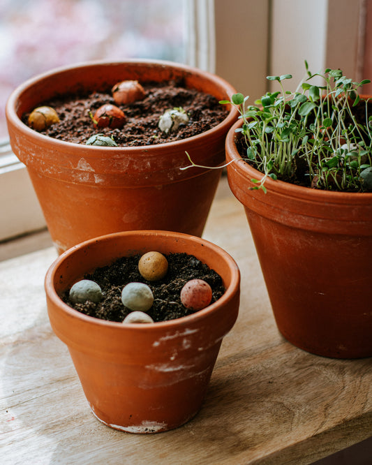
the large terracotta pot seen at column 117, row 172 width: 16.7 cm
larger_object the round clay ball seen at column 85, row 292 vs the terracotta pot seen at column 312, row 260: the terracotta pot
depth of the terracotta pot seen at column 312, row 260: 62.9 cm
